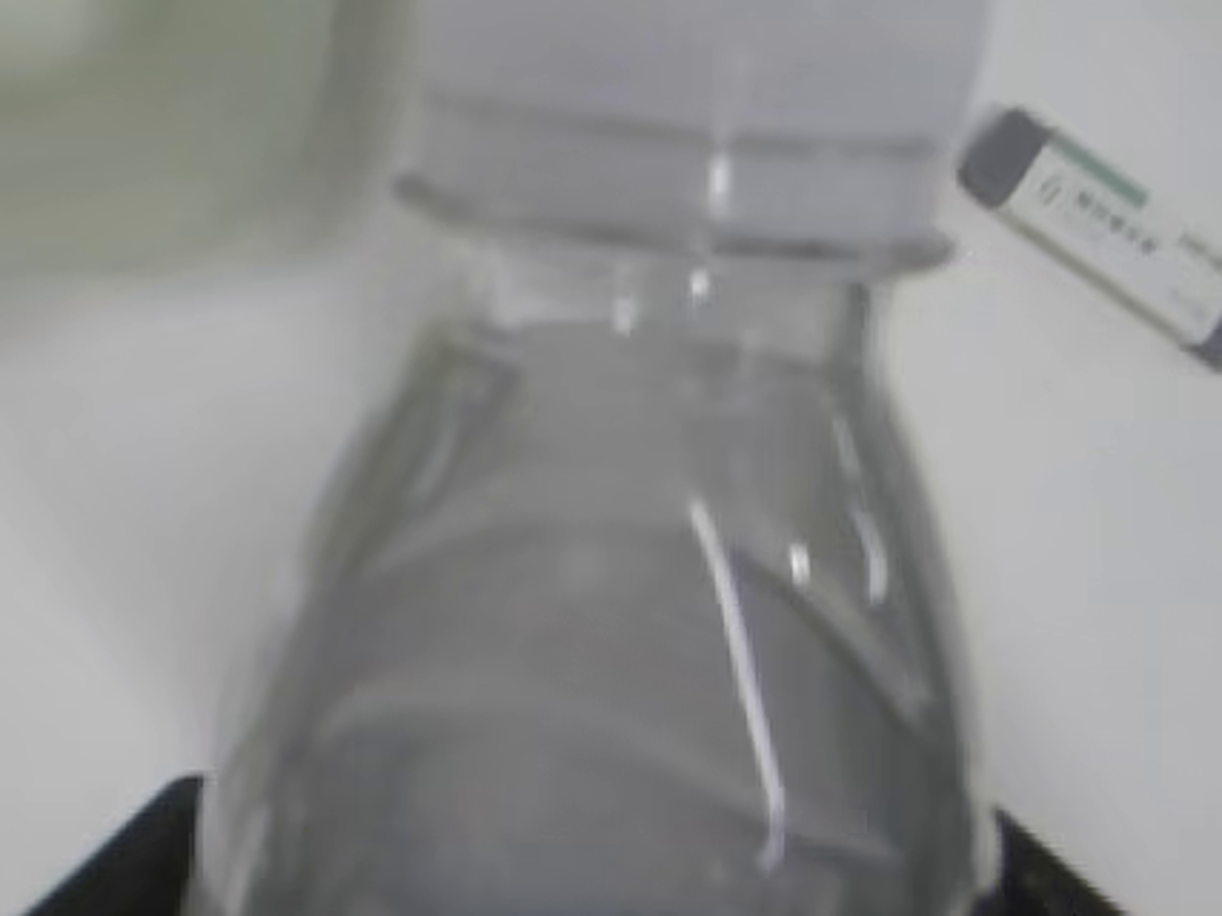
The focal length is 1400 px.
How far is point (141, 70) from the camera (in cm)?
22.9
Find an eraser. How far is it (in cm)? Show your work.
Location: (1094, 216)
Opposite edges: (1089, 277), (1149, 193)
Apparent size = sqrt((1149 - 1089)^2 + (277 - 193)^2) = 103 px
True size ≈ 1.7 cm
Depth = focal length * true size / apparent size = 1400 * 1.7 / 103 = 23.1 cm
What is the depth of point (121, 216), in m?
0.240
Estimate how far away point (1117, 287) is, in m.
0.253
